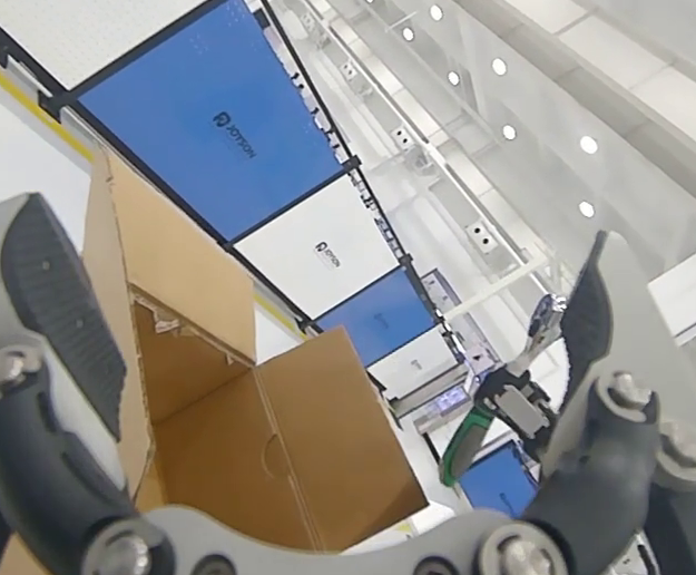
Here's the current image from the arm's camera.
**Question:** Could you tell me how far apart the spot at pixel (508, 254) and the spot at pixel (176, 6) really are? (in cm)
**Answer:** Straight line: 919.8 centimetres.

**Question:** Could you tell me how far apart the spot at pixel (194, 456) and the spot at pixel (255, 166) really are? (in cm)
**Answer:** Straight line: 270.5 centimetres.

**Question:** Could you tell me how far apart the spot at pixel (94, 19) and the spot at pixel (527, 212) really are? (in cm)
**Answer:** Straight line: 953.5 centimetres.

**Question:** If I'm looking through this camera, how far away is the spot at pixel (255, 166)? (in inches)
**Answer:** Close to 124.8 inches.

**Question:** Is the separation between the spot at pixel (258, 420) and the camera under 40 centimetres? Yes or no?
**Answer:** No.

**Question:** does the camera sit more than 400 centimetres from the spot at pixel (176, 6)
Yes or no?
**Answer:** No.

